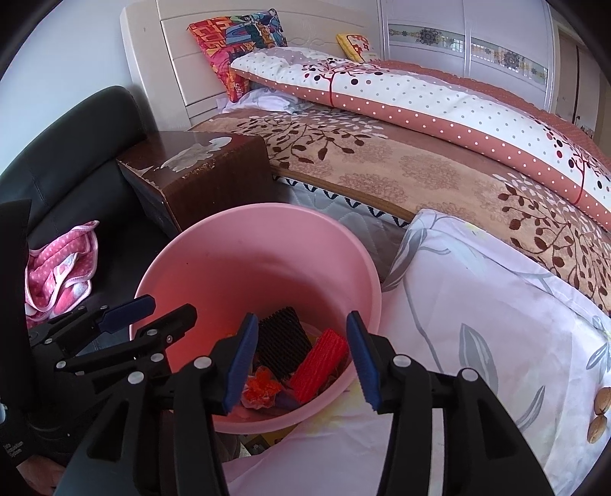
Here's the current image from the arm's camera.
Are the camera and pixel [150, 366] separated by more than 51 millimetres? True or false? true
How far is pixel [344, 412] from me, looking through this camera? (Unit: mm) 136 millimetres
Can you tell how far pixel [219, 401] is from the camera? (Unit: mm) 63 millimetres
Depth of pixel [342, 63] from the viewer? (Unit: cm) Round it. 46 centimetres
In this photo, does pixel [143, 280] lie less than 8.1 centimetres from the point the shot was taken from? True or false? false
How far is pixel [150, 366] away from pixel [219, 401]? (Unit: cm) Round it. 4 centimetres
